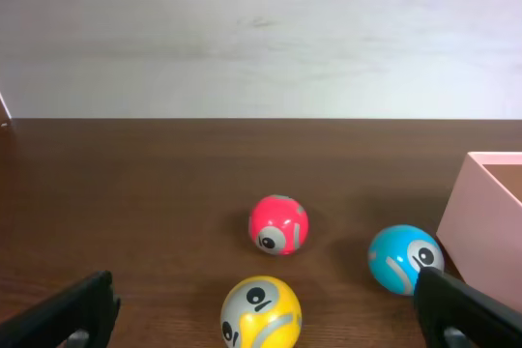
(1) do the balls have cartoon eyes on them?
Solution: Yes, they have cartoon eyes printed on them.
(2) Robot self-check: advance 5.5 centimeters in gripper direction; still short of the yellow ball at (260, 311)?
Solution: yes
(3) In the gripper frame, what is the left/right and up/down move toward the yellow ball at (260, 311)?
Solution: 0.5 centimeters left / 9.7 centimeters down
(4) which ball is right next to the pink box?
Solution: the blue one
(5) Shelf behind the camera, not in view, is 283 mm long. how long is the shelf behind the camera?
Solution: The shelf is 283 mm long.
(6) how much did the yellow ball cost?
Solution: can't tell from the photo
